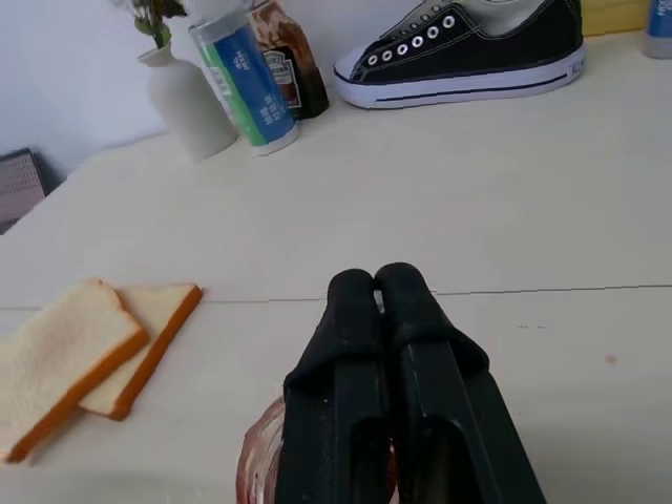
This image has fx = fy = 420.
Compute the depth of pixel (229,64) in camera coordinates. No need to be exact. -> 0.42 meters
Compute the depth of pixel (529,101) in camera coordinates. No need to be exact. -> 0.36 meters
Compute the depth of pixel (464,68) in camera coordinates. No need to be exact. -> 0.38 meters
